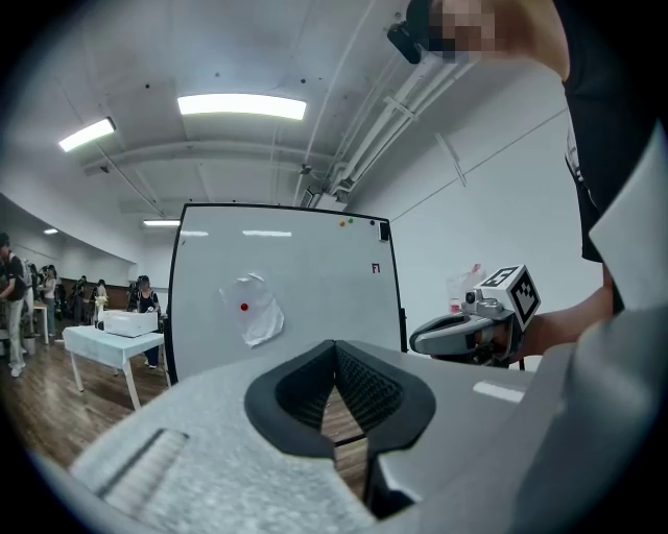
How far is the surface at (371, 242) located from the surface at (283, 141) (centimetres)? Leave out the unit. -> 235.9
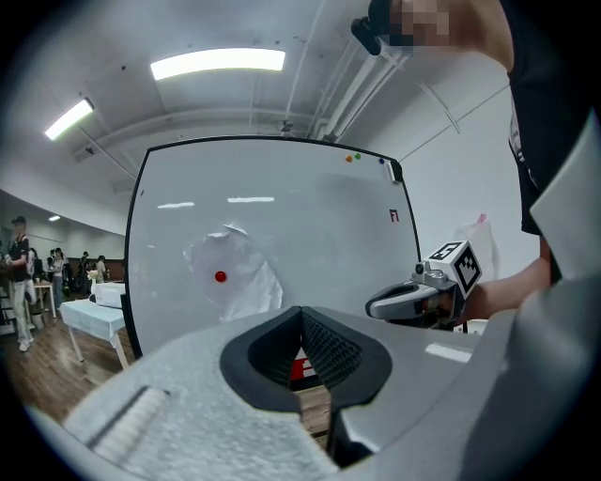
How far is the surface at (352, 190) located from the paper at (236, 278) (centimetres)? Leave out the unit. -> 52.1
